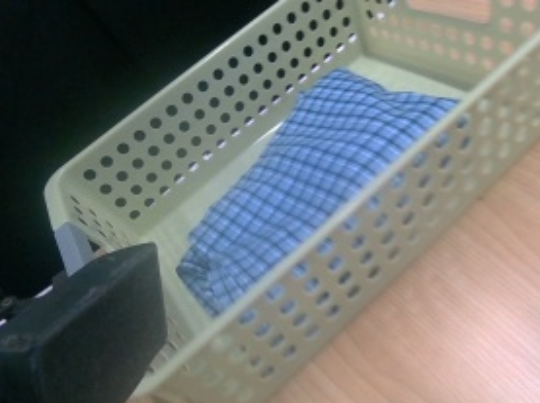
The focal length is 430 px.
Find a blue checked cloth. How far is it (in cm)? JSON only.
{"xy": [353, 125], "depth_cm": 26.0}
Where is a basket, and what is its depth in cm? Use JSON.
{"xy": [135, 189], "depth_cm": 32.9}
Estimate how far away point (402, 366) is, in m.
0.214
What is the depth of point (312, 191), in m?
0.249
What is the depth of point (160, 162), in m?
0.327
